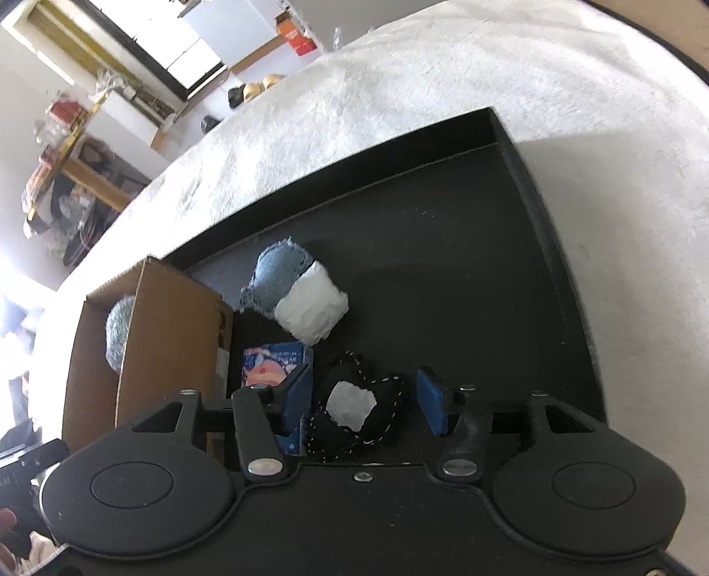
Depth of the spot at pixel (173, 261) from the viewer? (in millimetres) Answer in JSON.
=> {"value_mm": 304}
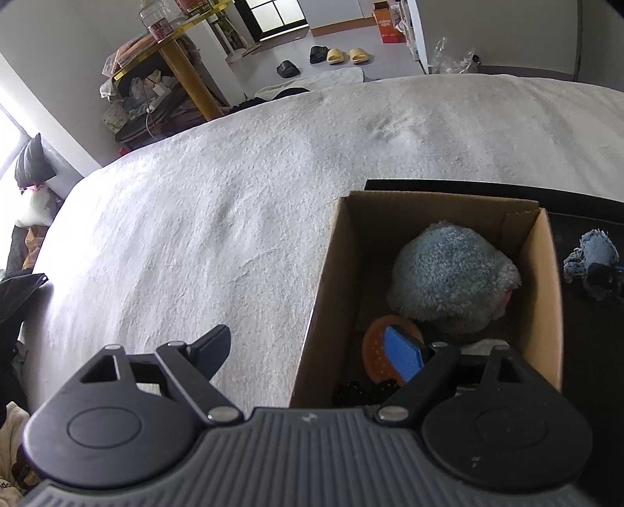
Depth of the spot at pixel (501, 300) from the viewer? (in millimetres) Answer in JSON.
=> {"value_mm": 151}
